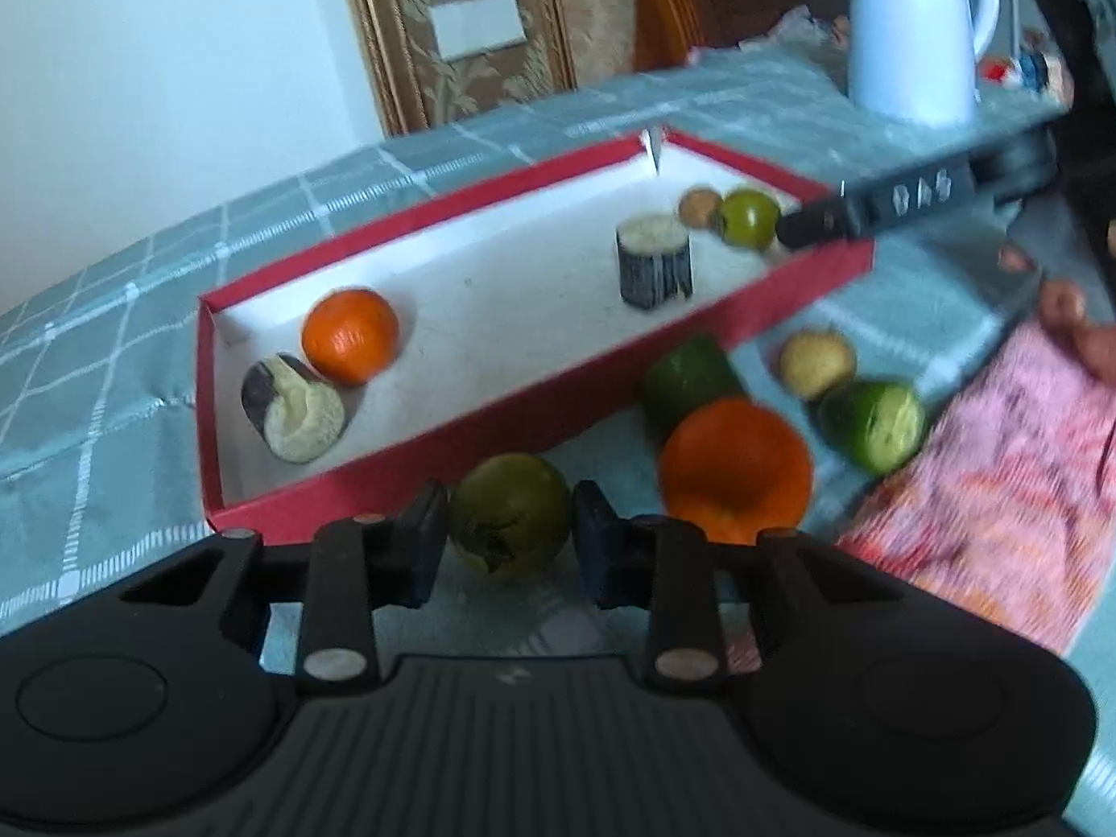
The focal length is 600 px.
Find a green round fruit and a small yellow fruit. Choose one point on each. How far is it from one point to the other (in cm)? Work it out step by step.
Green round fruit: pixel (510, 512), depth: about 13.8 cm
Small yellow fruit: pixel (816, 363), depth: about 19.0 cm
Gap across the image: about 11.2 cm
Depth gap = 19.0 - 13.8 = 5.2 cm
Straight-line distance = sqrt(gap across the image^2 + depth gap^2) = sqrt(11.2^2 + 5.2^2) = 12.3 cm
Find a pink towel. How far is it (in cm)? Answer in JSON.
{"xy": [1012, 482], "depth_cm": 13.4}
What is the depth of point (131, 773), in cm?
3.6
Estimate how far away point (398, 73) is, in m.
0.812
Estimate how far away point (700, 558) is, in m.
0.086
